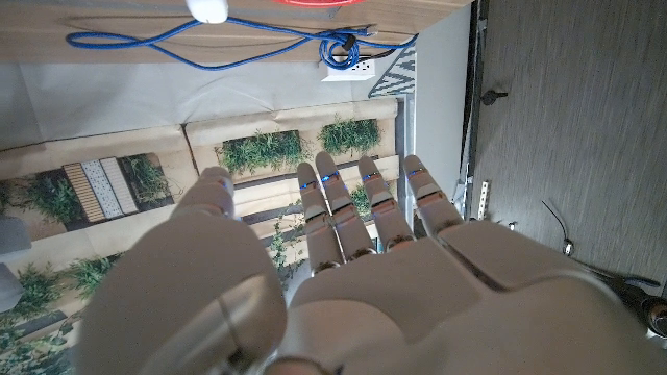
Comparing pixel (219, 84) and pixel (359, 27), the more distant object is pixel (219, 84).
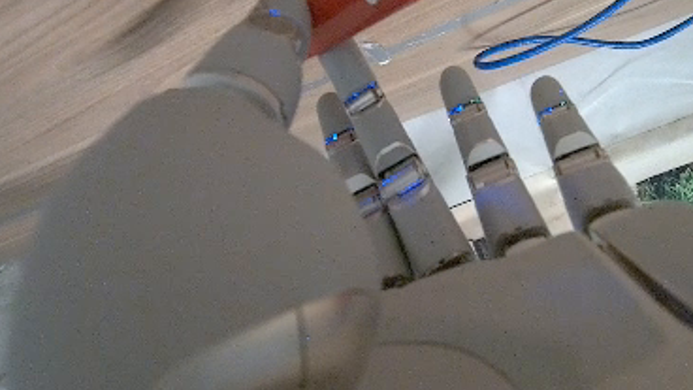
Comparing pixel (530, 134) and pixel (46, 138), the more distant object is pixel (530, 134).
